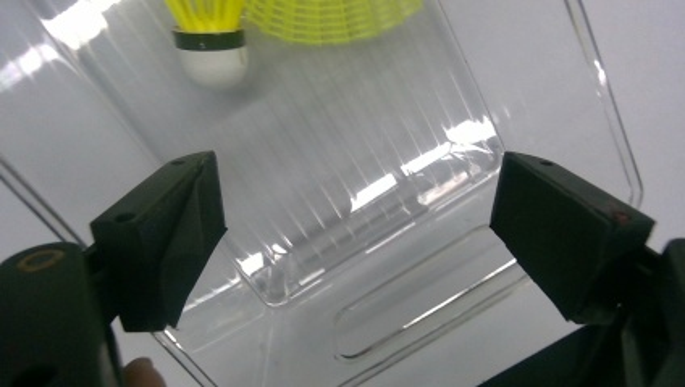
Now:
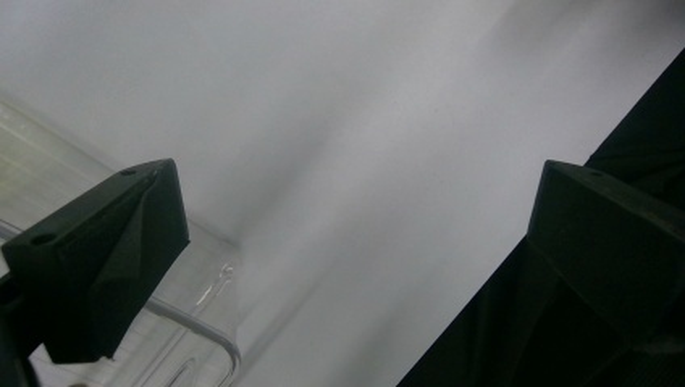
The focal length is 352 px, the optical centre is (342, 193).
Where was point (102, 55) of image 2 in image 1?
out of view
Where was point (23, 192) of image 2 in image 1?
[383, 38]
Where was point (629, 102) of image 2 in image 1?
out of view
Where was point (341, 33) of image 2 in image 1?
out of view
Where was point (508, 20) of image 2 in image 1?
out of view
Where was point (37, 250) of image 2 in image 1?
on the gripper
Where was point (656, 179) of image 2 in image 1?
out of view
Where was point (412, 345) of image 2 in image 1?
hidden
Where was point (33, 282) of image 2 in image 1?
on the gripper
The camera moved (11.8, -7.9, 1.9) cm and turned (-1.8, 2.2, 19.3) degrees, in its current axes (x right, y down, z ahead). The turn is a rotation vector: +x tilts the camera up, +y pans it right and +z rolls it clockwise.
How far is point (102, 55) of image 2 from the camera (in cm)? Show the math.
Match in image 1: out of view, so can't triangulate
Depth ≈ 13.9 cm
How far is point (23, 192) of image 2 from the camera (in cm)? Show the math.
Match in image 1: (383, 38)
Lens distortion: small
Corrected for the turn = (383, 38) rotated by (1.8, -2.2, -19.3) degrees = (314, 22)
Disparity in x = 314 - 23 = 291 px
Pixels from centre = 314 - 342 = -28 px
Depth = (focal length * move right - pixels from centre * move ahead) / disparity = (352 * 11.8 - (-28) * 1.9) / 291 = (4153.6 - (-53.2)) / 291 = 4206.8 / 291 = 14.5 cm
